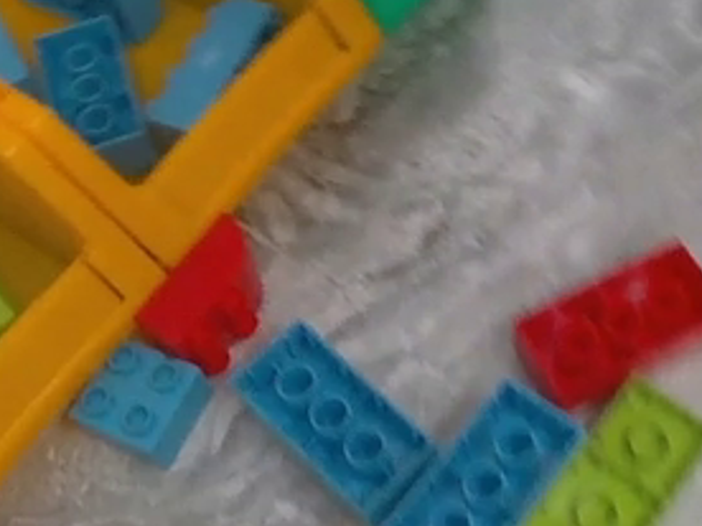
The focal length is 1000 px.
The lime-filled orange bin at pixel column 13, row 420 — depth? 31.4 centimeters
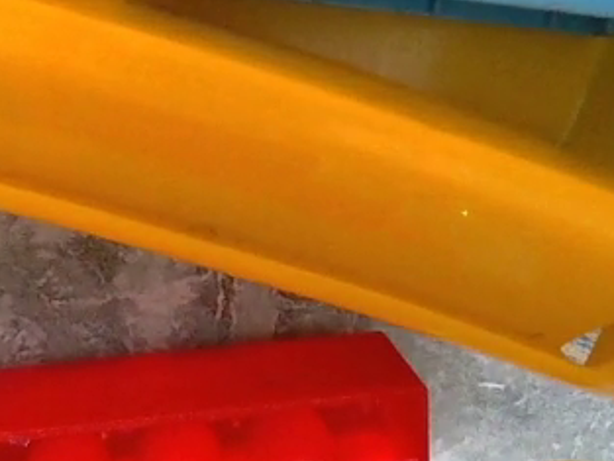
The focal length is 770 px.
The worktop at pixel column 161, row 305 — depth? 11.3 centimeters
